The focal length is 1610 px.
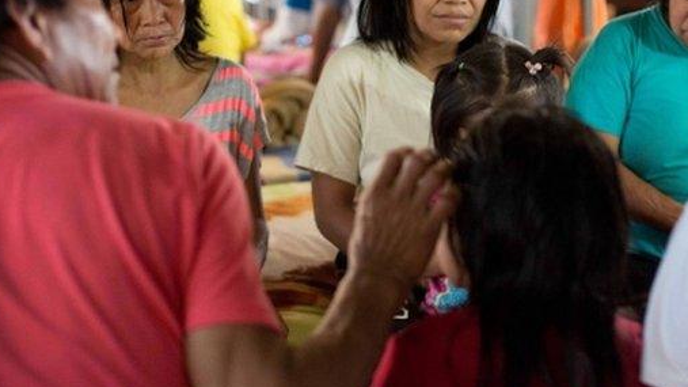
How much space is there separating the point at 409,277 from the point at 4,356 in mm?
509

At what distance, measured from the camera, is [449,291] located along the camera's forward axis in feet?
9.40

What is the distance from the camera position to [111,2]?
3323 millimetres

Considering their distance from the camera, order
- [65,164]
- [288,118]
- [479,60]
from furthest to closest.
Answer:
[288,118]
[479,60]
[65,164]

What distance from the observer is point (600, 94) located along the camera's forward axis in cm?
328

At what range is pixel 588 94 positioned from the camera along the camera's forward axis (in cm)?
329

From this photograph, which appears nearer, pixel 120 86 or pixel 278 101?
pixel 120 86

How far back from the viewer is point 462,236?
2.10 metres

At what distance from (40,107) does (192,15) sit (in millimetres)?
1714

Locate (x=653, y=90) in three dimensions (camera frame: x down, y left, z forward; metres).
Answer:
(-0.21, -0.63, 3.26)

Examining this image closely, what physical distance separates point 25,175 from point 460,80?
4.04 ft

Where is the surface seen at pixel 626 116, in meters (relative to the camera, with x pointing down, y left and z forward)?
(-0.16, -0.58, 3.30)

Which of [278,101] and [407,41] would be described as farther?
[278,101]

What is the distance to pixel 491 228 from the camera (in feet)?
6.80

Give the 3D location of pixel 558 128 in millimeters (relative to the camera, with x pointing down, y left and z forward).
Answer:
(-86, -283, 2110)

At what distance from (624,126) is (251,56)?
5.39 m

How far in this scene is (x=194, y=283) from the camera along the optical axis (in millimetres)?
1803

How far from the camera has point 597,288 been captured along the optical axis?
2.08 metres

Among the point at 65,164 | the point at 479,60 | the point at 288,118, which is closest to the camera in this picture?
the point at 65,164

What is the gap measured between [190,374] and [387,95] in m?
1.58

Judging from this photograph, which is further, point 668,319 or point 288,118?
point 288,118

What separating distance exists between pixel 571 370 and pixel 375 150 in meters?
1.37

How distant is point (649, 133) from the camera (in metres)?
3.29
